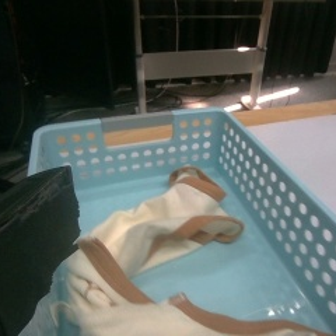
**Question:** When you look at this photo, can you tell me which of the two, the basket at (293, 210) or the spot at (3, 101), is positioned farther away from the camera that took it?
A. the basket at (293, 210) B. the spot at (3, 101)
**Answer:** B

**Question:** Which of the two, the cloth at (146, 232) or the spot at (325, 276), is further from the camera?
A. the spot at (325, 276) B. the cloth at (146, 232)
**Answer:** B

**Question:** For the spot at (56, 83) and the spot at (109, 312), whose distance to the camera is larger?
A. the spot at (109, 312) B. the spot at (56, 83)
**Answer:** B

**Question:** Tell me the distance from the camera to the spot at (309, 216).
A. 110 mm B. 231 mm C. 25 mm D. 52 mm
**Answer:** B

